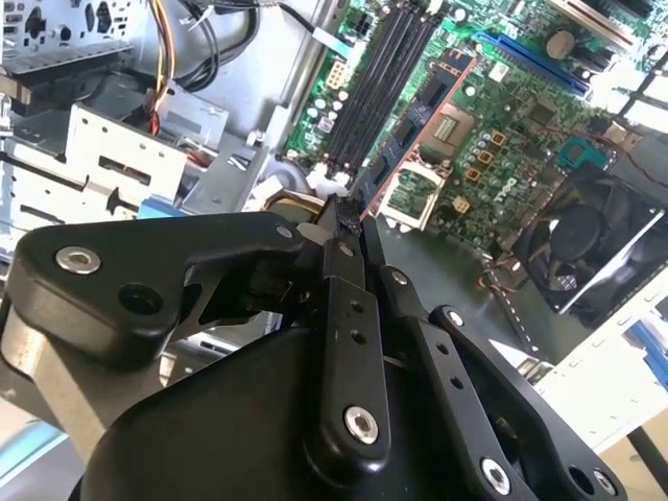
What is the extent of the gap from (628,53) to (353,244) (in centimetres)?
33.8

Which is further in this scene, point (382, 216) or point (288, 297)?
point (382, 216)

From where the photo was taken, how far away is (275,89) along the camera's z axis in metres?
0.357

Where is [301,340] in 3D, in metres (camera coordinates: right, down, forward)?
(-0.007, 0.019, 0.085)

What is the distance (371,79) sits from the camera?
13.06 inches

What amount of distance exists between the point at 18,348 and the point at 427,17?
1.083 ft

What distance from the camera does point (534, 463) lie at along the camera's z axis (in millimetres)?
82

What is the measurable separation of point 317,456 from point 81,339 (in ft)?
0.135

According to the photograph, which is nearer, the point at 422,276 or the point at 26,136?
the point at 26,136

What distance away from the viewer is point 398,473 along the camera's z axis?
6.6 cm

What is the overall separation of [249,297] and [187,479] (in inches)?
2.25

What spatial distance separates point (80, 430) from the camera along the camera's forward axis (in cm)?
6.2

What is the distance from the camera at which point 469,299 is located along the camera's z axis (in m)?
0.335

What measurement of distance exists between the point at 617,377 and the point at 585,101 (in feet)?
1.278

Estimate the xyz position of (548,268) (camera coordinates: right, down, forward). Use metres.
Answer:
(0.164, 0.015, 0.312)

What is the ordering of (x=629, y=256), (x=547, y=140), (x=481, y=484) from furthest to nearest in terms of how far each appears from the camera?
(x=547, y=140)
(x=629, y=256)
(x=481, y=484)

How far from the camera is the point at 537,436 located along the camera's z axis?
0.085m

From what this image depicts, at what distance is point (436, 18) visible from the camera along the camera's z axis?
305mm

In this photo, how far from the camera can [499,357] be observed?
0.344 feet

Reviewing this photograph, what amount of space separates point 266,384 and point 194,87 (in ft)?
1.037

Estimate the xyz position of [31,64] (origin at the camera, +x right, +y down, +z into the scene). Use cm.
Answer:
(-16.3, -10.0, 22.1)

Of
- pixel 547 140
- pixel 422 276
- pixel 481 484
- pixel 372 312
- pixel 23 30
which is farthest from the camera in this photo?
pixel 547 140

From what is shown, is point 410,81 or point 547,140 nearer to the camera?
point 410,81
